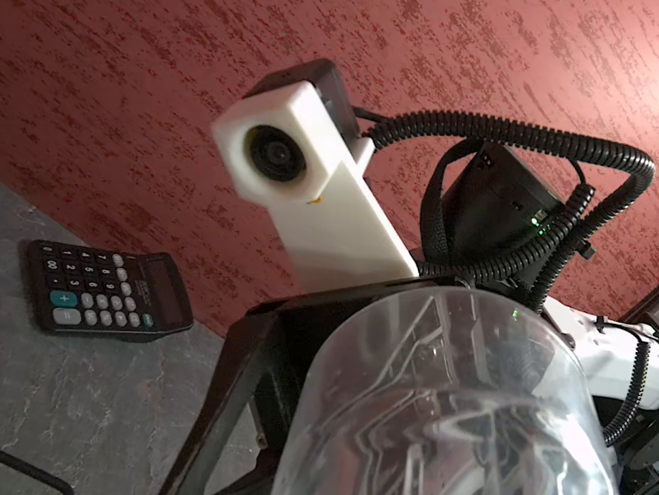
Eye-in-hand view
Operator: What distance is the point at (648, 141) from the camera at?
[1] 23.8 inches [2] 36.7 inches
Robot: 1
Operator: In the actual world, the point at (637, 83) is how far from the point at (90, 297)?
[1] 28.6 inches [2] 74.2 inches [3] 119.4 inches [4] 46.1 inches
Robot: 1
Operator: I'm trying to figure out if the point at (448, 70) or the point at (63, 173) is closer to the camera. Which?
[1] the point at (448, 70) [2] the point at (63, 173)
Robot: 1
Operator: Give the depth of the point at (637, 83) relative to the camera.
[1] 47.8 inches [2] 10.9 inches [3] 22.8 inches
Robot: 3
